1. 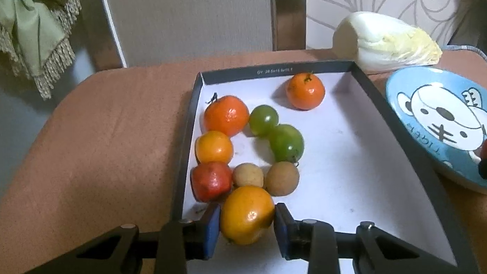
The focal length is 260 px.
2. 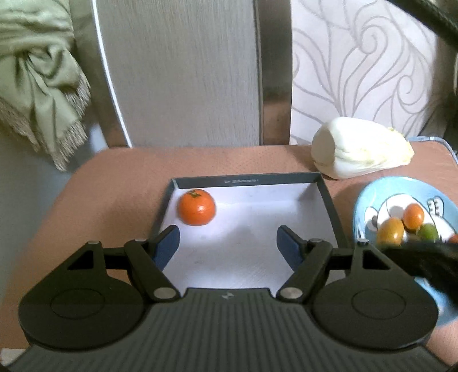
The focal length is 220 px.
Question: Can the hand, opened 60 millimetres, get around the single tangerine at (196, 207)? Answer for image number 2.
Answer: yes

